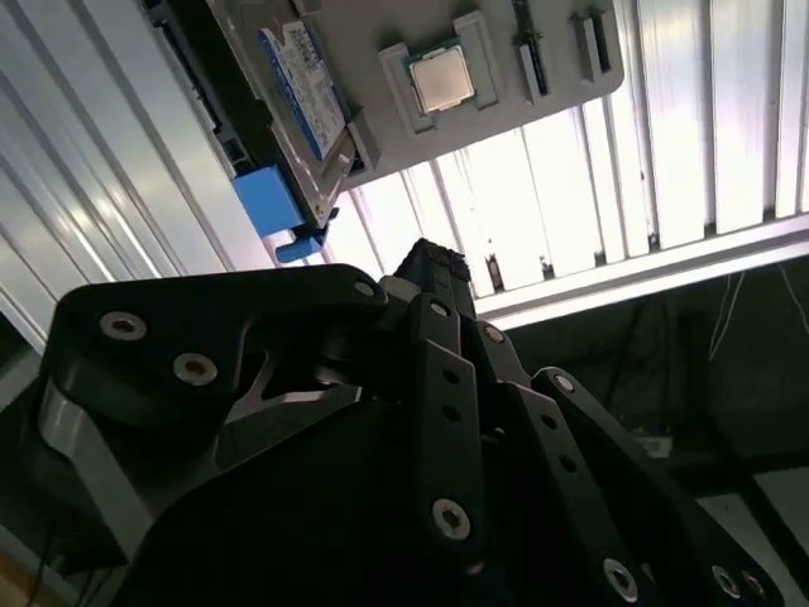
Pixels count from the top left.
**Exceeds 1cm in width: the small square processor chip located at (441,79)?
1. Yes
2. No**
1. Yes

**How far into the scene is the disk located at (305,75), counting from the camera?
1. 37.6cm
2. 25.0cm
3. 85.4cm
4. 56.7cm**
2. 25.0cm

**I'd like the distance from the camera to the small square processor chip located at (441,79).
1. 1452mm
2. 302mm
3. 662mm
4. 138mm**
2. 302mm

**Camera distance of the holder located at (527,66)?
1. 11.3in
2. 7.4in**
1. 11.3in

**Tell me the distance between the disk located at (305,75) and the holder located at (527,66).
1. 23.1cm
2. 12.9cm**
2. 12.9cm

